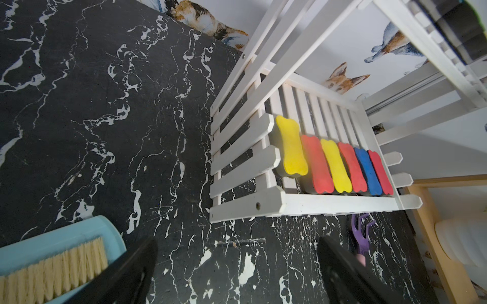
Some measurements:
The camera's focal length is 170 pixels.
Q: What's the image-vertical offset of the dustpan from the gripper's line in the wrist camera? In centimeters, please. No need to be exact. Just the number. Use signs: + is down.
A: 8
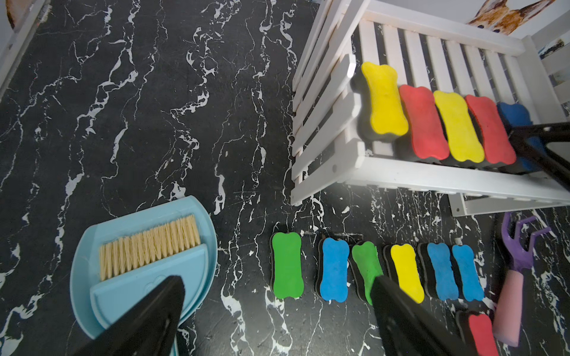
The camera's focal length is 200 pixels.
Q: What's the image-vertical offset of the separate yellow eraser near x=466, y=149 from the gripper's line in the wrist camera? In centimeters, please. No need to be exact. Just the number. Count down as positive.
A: -3
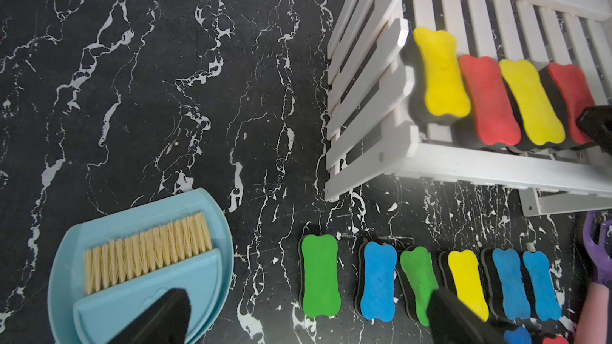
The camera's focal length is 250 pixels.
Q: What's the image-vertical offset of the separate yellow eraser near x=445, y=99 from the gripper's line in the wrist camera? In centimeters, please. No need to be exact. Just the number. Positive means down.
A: -4
